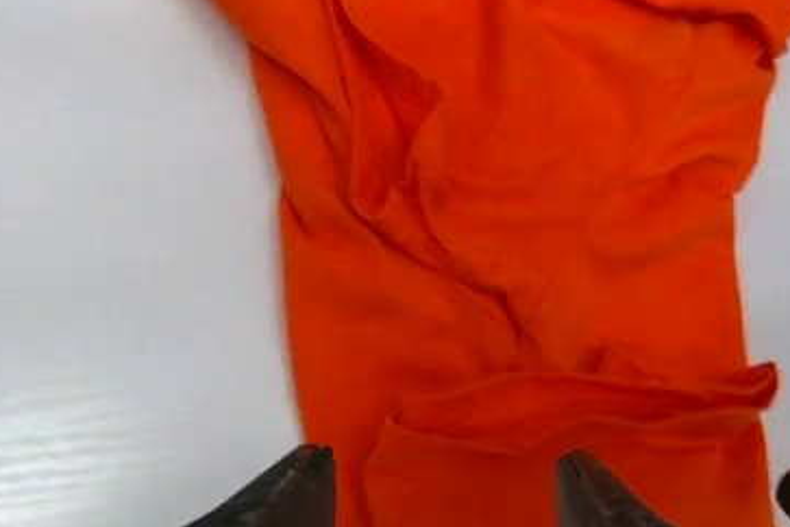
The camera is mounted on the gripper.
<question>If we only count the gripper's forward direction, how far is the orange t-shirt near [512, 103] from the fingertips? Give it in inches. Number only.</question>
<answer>8.6</answer>
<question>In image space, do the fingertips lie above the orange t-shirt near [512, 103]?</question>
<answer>no</answer>
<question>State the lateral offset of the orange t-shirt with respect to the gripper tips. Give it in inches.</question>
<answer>right by 0.8</answer>
